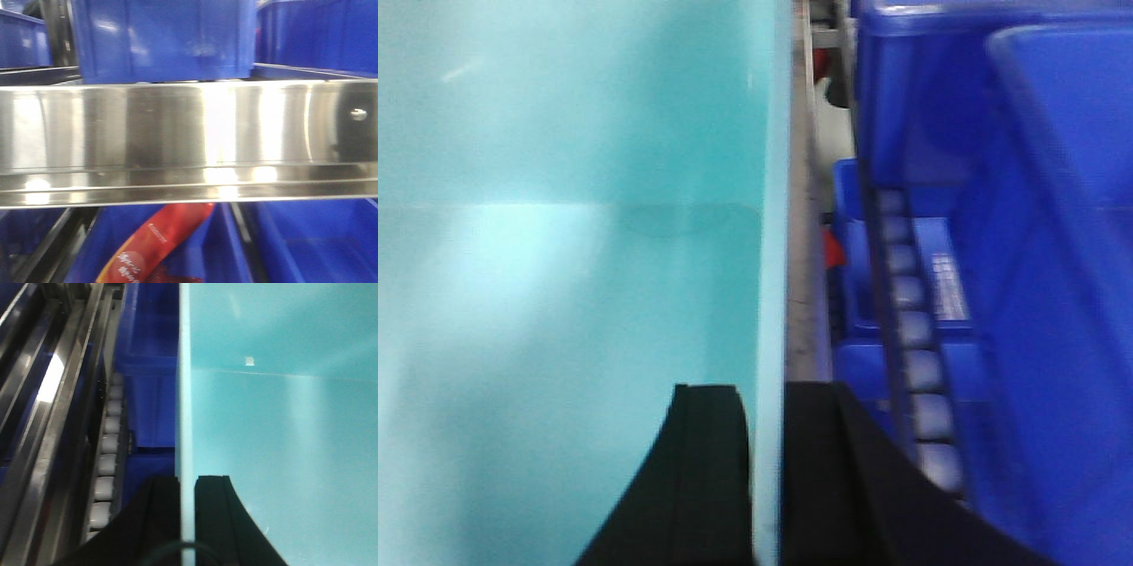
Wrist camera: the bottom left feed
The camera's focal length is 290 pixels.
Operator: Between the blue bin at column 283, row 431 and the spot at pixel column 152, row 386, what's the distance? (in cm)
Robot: 16.7 cm
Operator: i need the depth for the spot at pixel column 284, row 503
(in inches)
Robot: 8.2 in
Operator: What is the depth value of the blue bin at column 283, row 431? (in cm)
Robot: 22.4 cm
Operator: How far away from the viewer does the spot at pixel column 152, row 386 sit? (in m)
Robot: 0.340 m
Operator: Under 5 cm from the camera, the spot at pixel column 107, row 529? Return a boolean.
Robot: false
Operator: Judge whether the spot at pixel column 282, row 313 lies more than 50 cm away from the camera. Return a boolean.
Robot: false
